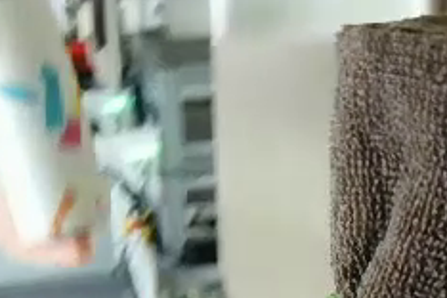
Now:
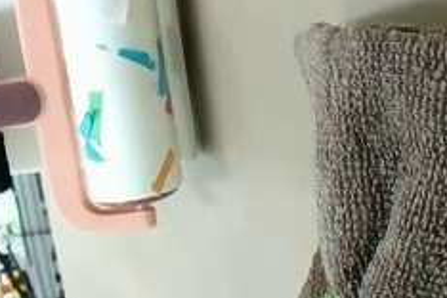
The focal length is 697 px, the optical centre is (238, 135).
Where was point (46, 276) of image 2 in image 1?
[178, 218]
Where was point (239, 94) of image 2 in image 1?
out of view
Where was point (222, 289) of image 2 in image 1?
hidden
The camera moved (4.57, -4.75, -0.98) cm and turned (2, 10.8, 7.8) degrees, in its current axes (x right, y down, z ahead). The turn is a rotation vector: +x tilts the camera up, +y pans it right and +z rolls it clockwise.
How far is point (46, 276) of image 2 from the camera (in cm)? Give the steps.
Same point in image 1: (178, 218)
Lens distortion: too large to triangulate
Depth by eye ~ 206.0 cm
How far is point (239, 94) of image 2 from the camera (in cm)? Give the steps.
Same point in image 1: out of view, so can't triangulate
Depth by eye ~ 29.1 cm
